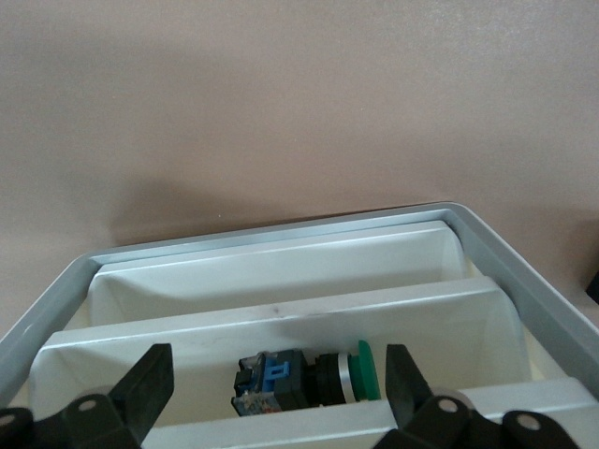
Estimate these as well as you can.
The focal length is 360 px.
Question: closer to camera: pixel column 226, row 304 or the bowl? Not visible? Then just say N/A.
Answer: N/A

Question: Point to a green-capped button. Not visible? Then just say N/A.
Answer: column 360, row 372

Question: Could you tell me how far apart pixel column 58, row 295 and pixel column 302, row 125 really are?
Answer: approx 19.0 cm

